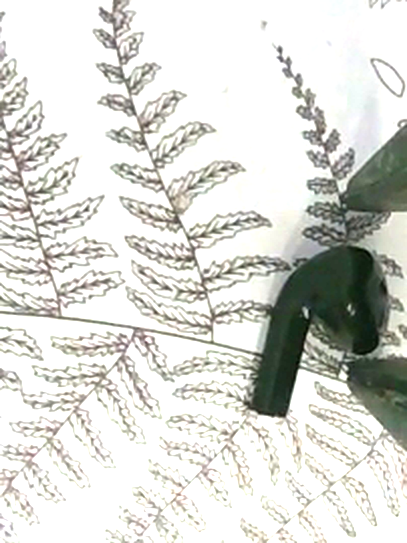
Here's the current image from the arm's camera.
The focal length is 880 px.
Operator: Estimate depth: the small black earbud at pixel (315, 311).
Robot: around 141 mm
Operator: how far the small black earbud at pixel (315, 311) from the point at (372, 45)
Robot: around 49 mm
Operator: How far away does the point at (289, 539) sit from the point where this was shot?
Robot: around 145 mm
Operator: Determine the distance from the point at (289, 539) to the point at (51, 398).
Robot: around 48 mm
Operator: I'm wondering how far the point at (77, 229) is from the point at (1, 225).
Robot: around 11 mm
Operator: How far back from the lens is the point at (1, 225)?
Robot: around 127 mm
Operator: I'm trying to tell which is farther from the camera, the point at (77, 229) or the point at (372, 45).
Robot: the point at (372, 45)
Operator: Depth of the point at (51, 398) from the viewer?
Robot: around 129 mm
